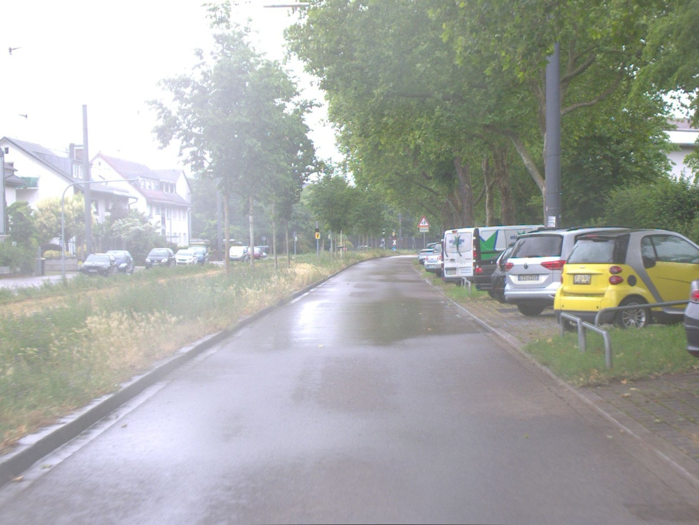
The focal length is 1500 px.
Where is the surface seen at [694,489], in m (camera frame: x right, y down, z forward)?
(2.09, 1.36, 9.03)

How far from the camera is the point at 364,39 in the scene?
4813 cm

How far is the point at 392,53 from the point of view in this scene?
46.6m

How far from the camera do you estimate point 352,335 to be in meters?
23.6

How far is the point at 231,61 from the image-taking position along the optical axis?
111ft

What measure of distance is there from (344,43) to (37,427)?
37366 millimetres

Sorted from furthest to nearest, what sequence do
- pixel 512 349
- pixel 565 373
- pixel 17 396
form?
1. pixel 512 349
2. pixel 565 373
3. pixel 17 396

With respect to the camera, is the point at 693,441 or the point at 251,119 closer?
the point at 693,441

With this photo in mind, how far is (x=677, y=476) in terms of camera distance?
962cm

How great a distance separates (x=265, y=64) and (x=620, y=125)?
91.6ft

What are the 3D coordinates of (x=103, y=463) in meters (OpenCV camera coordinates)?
(-1.64, 1.33, 10.05)

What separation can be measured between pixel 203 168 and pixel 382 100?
15.6 m

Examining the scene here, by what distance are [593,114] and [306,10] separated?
9.89 metres

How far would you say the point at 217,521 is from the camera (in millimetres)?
8057

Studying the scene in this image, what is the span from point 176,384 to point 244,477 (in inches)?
243

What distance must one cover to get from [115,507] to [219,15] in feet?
86.5

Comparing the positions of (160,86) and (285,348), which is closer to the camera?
(285,348)

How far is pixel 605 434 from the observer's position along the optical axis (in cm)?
1150

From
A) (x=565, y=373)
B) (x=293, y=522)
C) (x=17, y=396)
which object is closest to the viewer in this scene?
(x=293, y=522)

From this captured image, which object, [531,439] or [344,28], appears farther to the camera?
[344,28]

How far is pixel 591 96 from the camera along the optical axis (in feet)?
184

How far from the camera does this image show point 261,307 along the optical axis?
29269 mm

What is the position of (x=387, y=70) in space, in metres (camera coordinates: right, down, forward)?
(1.20, -6.02, 47.35)
